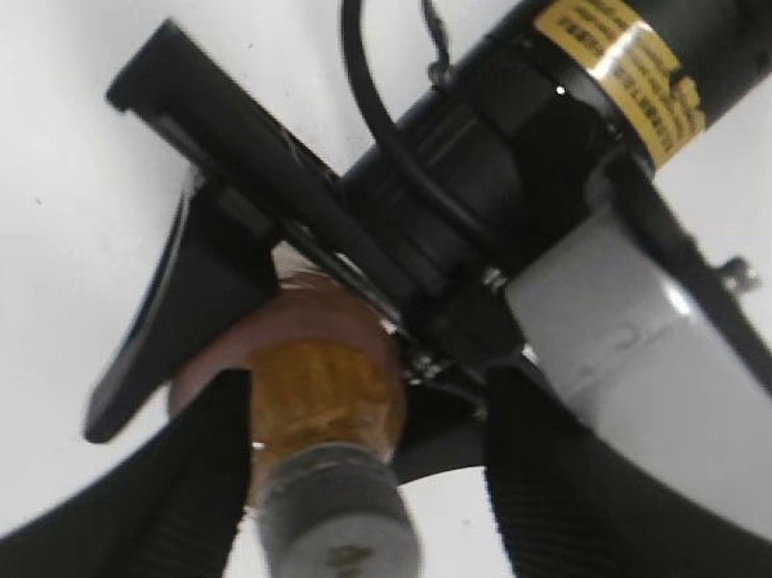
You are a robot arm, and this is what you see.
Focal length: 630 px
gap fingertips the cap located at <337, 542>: 2.4 centimetres
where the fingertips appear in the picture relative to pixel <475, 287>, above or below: below
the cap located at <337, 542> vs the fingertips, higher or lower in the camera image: lower
